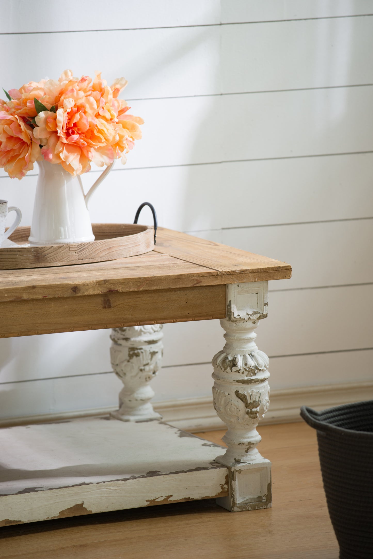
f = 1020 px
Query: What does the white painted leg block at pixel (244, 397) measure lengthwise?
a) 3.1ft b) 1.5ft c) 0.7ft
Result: b) 1.5ft
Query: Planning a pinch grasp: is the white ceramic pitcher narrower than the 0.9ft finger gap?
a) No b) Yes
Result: b) Yes
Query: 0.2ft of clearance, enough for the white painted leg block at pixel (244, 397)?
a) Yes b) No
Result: b) No
